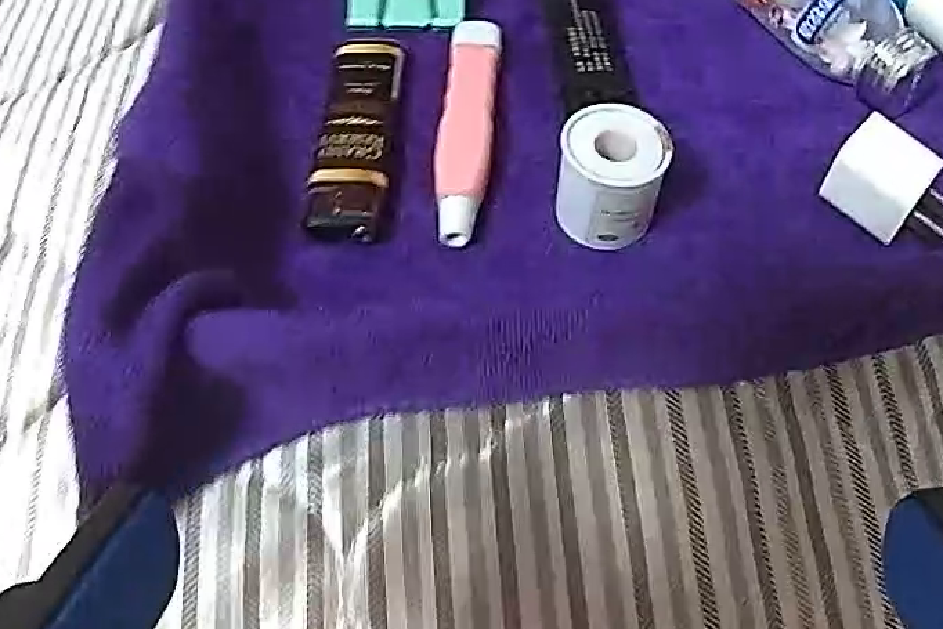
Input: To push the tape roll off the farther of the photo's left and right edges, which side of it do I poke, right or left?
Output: Right
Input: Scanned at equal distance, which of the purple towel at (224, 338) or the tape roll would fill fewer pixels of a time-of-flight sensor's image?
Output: The tape roll
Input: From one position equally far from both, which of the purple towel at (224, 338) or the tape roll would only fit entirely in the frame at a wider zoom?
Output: The purple towel
